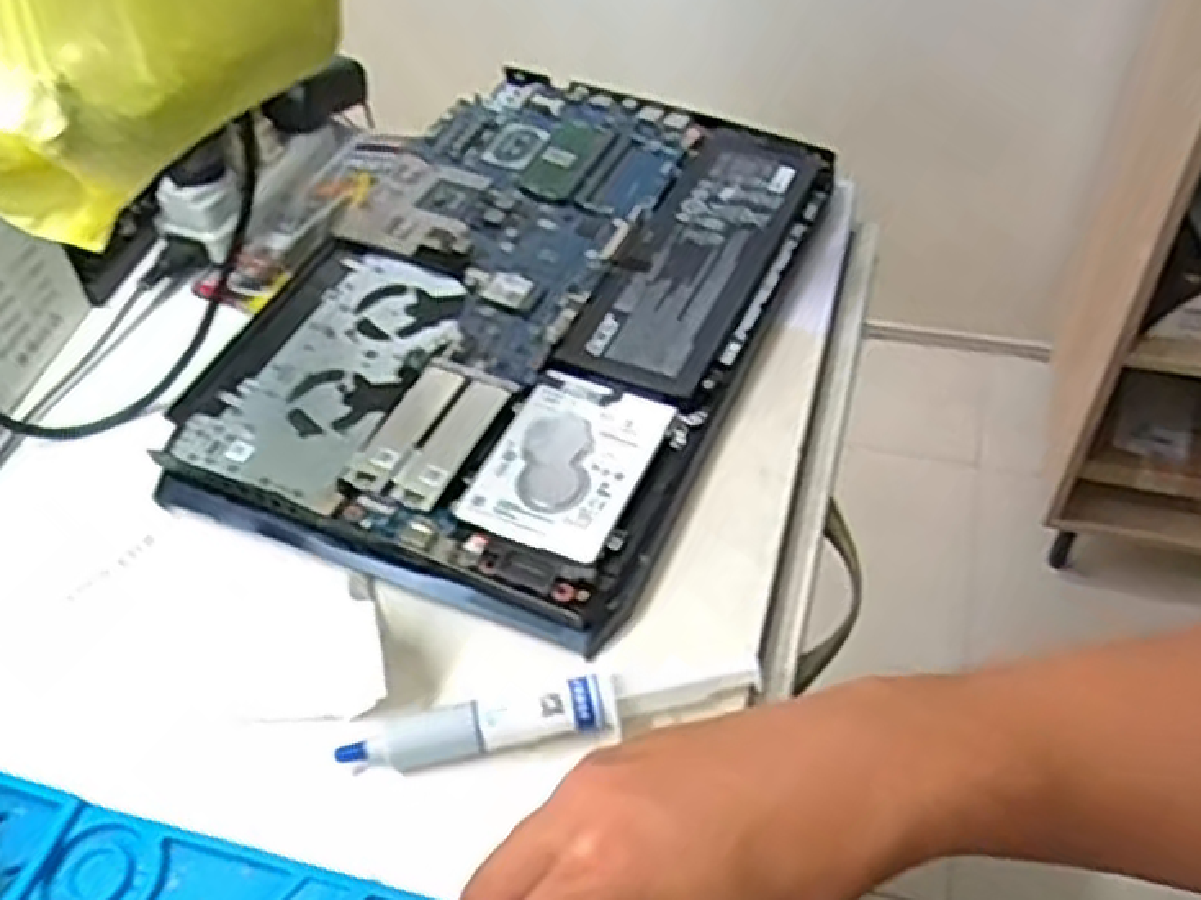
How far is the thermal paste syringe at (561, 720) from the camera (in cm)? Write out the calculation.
Endpoints: (332, 752), (739, 685)
Actual size ≈ 16.5 cm
Size in pixels = √((739 − 332)² + (752 − 685)²) = 412 px
Focal length ≈ 1110 px
Depth = focal length × actual size ÷ size in pixels = 1110 × 16.5 ÷ 412 = 44.5 cm
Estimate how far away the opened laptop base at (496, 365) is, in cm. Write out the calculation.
Endpoints: (600, 86), (365, 575)
Actual size ≈ 29.6 cm
Size in pixels = √((600 − 365)² + (575 − 86)²) = 543 px
Depth = focal length × actual size ÷ size in pixels = 1110 × 29.6 ÷ 543 = 60.5 cm
